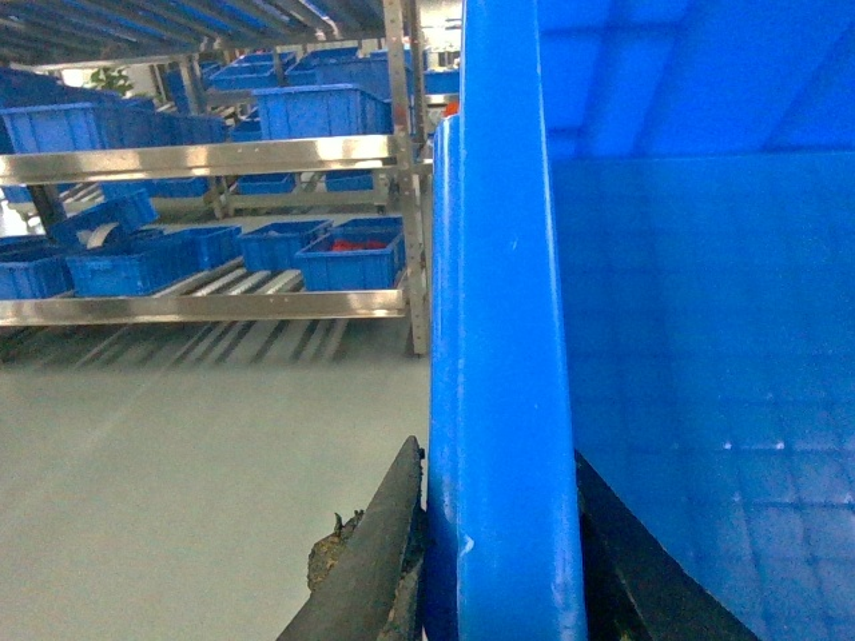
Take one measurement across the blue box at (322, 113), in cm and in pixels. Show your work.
Physical size: about 13.6 cm
Endpoints: (321, 87), (324, 135)
Size in the image = sqrt((324 - 321)^2 + (135 - 87)^2) = 48 px
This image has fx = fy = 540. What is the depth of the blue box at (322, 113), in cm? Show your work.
Distance = focal length * physical size / size in the image = 540 * 13.6 / 48 = 153.0 cm
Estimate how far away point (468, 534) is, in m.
0.069
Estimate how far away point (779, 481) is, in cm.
22.1
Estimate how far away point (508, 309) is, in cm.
8.1
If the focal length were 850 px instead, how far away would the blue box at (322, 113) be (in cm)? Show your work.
Distance = focal length * physical size / size in the image = 850 * 13.6 / 48 = 240.8 cm
